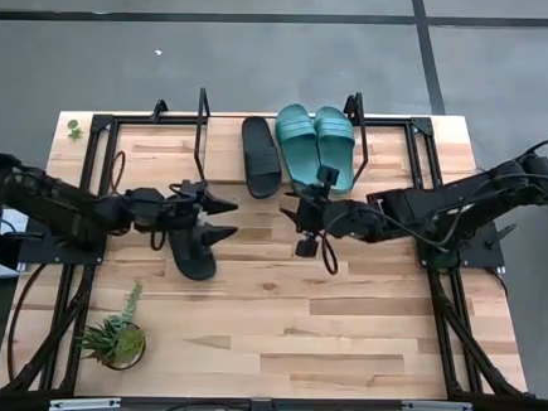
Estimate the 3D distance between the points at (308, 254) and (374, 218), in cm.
15.6
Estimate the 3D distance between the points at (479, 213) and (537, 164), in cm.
16.5
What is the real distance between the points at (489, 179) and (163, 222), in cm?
60.3
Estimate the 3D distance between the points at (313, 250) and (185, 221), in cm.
26.6
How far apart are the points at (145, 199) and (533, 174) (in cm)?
69.0
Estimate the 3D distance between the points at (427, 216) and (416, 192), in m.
0.044
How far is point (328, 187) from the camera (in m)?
0.776
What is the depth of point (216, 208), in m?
0.900
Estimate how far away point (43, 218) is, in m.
0.823
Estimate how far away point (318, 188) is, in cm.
76.5
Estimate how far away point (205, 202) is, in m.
0.890
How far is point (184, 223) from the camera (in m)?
0.833
